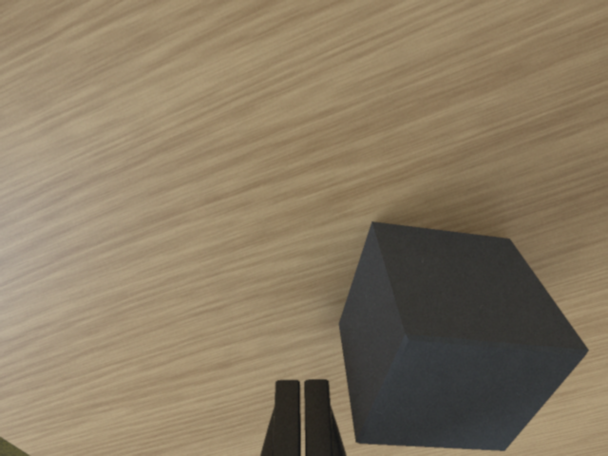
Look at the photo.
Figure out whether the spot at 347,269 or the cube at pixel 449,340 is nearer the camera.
The cube at pixel 449,340 is closer to the camera.
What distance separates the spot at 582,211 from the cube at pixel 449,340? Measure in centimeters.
I get 6.3 centimetres.
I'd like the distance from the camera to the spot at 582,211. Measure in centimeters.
Roughly 11.9 centimetres.
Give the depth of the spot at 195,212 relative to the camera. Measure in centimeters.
Roughly 11.3 centimetres from the viewpoint.
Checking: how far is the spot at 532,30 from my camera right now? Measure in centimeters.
I'd estimate 9.1 centimetres.
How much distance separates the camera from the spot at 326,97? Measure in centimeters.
9.7 centimetres from the camera.
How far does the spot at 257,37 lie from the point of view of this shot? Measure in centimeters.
Its depth is about 8.9 centimetres.
